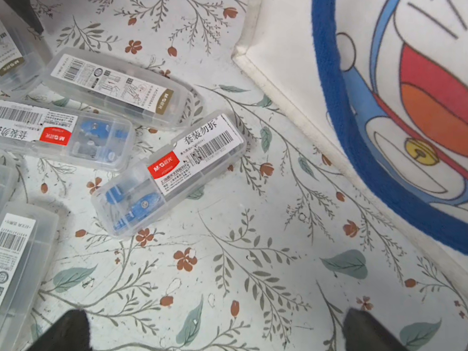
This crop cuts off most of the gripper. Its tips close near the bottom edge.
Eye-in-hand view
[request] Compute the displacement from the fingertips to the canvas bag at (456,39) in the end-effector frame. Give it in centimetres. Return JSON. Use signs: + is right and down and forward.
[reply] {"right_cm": 10.5, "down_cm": -6.7, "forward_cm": 8.4}
